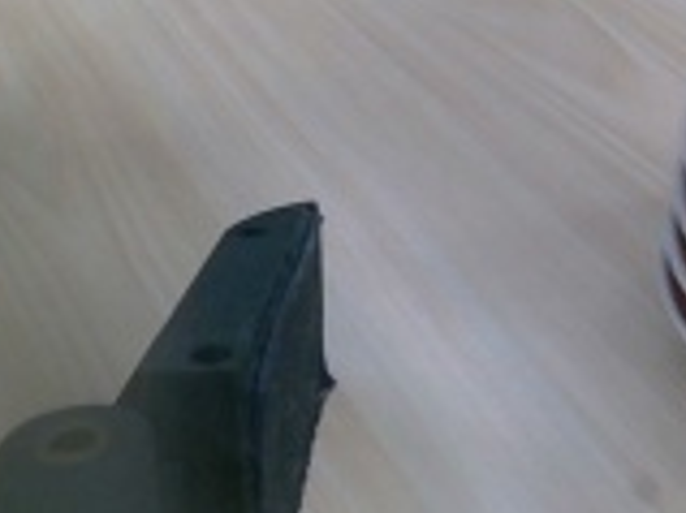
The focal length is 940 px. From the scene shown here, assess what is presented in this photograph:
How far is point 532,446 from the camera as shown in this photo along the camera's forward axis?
21.4 cm

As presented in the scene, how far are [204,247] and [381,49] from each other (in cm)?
10.5

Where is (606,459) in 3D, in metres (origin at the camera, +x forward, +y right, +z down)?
(0.210, 0.060, 0.046)

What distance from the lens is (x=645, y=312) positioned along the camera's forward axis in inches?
9.34

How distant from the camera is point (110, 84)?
324mm

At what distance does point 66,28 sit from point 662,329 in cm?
23.9

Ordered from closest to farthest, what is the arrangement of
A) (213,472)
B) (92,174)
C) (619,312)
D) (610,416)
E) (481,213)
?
1. (213,472)
2. (610,416)
3. (619,312)
4. (481,213)
5. (92,174)

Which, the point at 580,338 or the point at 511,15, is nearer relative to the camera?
the point at 580,338

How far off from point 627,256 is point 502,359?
0.163 ft

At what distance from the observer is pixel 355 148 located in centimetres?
29.1

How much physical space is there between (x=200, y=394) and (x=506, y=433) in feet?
0.499

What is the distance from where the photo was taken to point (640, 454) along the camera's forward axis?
0.689 ft

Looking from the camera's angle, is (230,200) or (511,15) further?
(511,15)

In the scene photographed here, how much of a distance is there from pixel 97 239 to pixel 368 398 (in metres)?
0.096

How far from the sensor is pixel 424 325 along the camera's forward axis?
241 mm

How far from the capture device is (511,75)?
31.0cm

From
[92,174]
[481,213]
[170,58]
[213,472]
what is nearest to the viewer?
[213,472]

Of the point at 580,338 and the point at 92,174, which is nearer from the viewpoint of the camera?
the point at 580,338

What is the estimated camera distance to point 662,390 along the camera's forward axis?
0.221 metres

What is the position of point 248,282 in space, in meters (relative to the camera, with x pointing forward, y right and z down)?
(0.090, -0.009, 0.002)

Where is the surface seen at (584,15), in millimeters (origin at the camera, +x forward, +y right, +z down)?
(332, 89, -88)

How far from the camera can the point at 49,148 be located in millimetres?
302

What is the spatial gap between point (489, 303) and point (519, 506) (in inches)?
2.29
